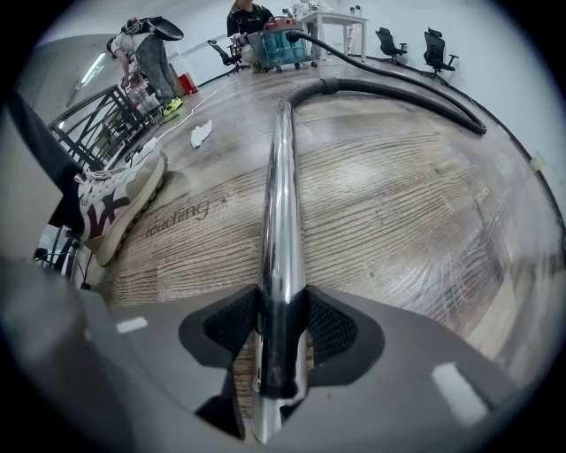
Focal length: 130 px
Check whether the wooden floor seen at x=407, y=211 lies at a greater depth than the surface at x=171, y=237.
no
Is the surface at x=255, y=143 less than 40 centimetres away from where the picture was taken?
yes
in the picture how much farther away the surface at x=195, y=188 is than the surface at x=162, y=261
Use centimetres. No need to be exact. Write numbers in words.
five centimetres
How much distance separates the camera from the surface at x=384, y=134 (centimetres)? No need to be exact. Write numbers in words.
seventeen centimetres
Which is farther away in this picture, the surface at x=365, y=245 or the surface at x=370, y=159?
the surface at x=370, y=159
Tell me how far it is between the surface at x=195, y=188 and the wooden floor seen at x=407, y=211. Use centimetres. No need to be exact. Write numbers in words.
twenty-nine centimetres
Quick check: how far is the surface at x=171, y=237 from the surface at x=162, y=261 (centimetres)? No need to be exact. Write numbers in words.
three centimetres
